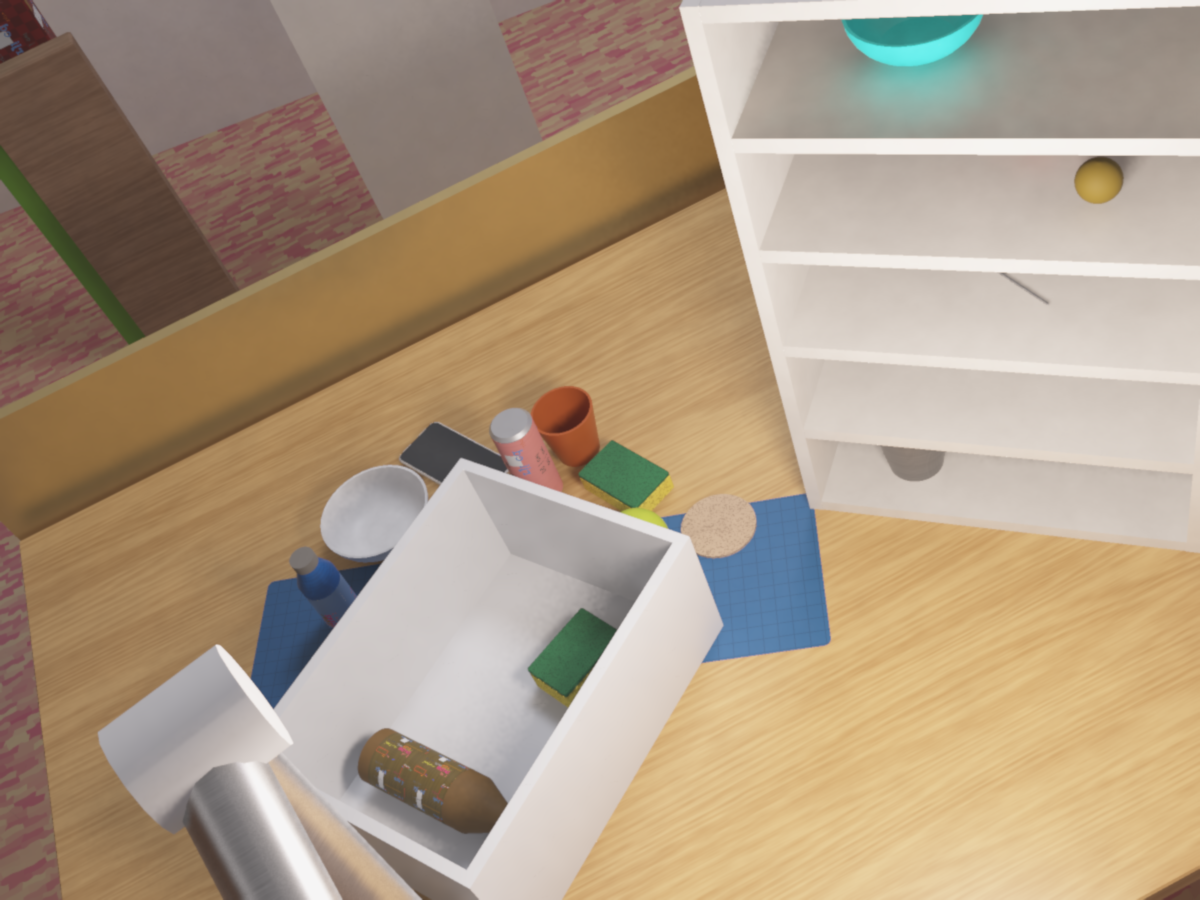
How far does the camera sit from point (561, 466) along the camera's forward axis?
1698 mm

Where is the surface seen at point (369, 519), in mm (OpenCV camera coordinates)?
(-293, 88, 1723)

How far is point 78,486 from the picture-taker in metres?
1.898

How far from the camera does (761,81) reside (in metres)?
1.190

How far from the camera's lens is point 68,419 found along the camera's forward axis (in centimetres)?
182.0

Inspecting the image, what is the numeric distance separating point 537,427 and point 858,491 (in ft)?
1.297

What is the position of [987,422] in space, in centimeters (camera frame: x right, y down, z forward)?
(39.4, -2.8, 138.1)

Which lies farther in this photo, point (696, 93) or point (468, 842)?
point (696, 93)

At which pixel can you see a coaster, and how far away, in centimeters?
(719,525), 156.9 centimeters

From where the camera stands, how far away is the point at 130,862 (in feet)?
4.934

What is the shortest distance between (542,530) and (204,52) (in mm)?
2903

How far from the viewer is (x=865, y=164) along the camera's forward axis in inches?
50.48

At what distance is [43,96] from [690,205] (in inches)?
50.40

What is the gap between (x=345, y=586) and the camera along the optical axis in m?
1.588

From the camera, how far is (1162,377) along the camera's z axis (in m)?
1.208

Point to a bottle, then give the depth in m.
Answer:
(431,782), 1.389 m

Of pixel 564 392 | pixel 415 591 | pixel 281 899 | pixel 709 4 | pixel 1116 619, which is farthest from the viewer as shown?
pixel 564 392

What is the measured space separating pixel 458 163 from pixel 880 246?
188.2cm

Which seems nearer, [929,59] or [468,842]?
[929,59]
